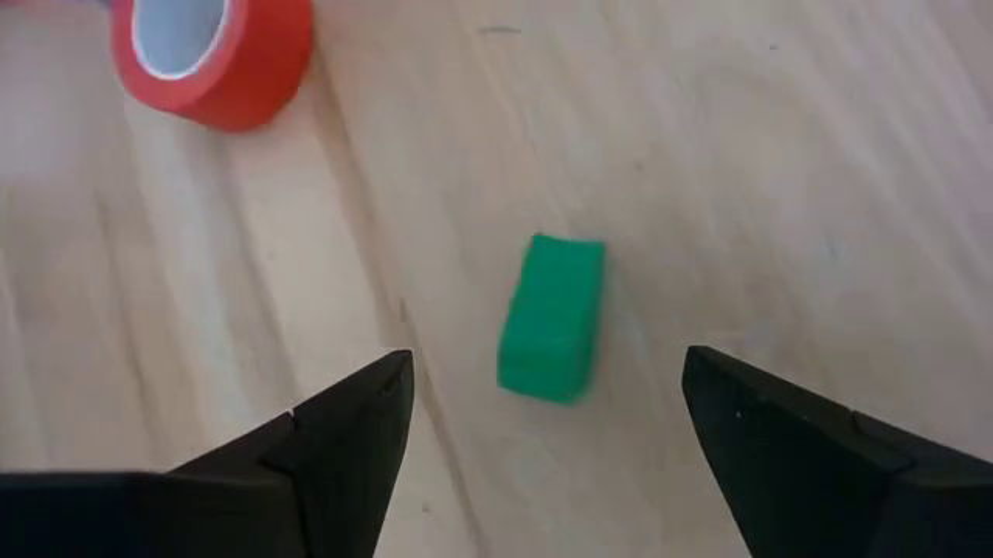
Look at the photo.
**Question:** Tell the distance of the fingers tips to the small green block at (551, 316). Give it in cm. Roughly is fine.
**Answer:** 1 centimeter

